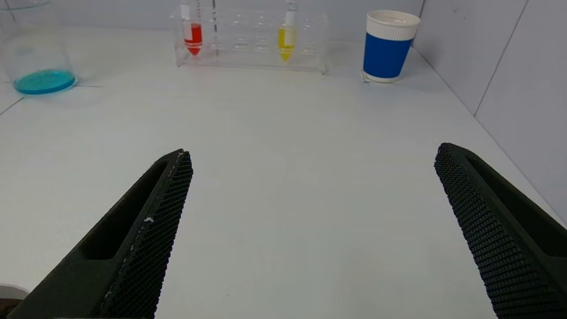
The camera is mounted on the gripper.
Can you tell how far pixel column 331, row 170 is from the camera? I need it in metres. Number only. 0.343
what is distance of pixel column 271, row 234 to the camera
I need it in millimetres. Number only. 272
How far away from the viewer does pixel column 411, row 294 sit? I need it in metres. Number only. 0.232
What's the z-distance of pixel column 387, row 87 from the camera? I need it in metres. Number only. 0.511
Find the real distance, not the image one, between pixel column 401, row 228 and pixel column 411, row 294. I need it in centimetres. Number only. 6.3
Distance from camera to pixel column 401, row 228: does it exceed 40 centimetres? no
